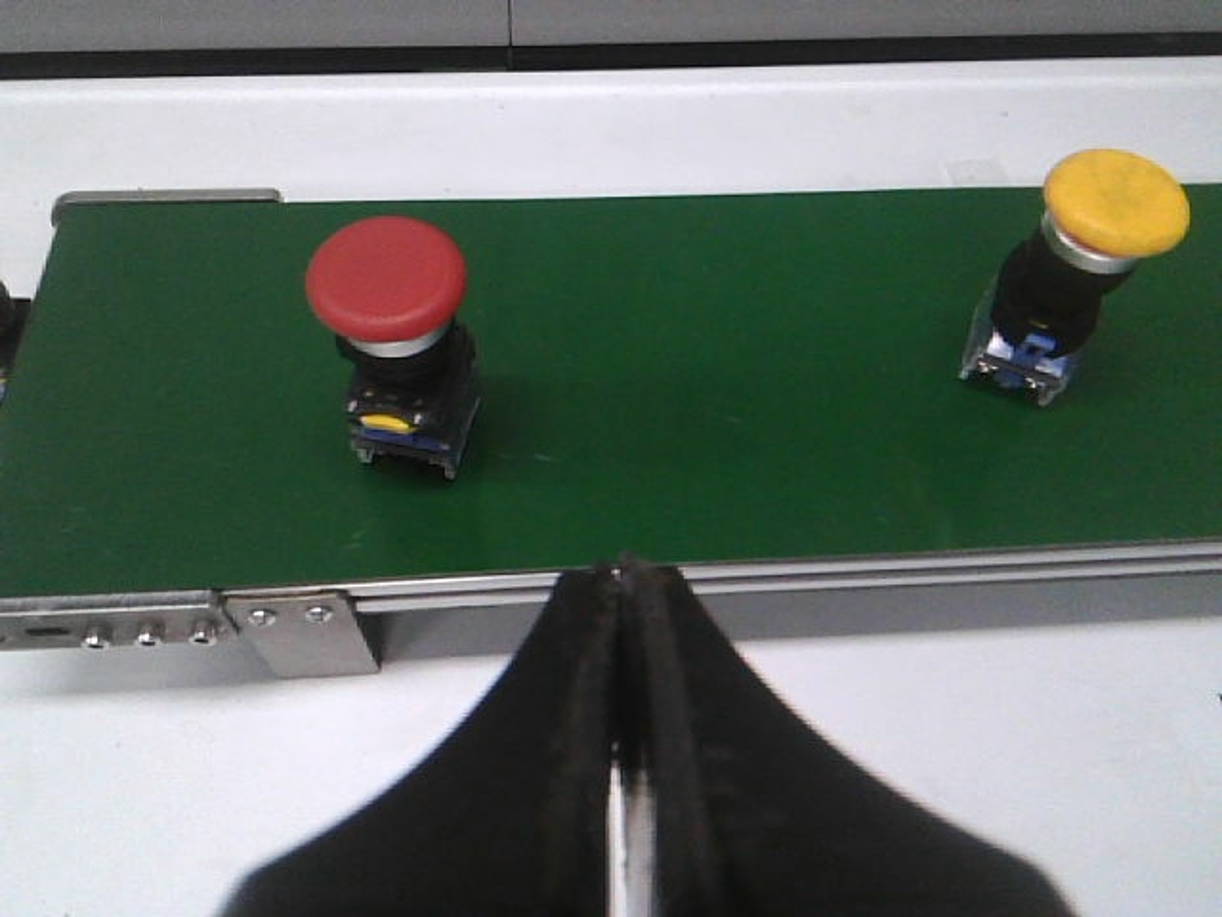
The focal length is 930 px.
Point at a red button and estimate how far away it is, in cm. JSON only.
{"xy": [388, 277], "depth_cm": 23.3}
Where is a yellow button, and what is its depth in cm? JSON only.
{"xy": [1114, 199], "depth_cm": 25.4}
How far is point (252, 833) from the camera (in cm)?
29.1
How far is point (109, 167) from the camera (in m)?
0.438
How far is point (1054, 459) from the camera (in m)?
0.297
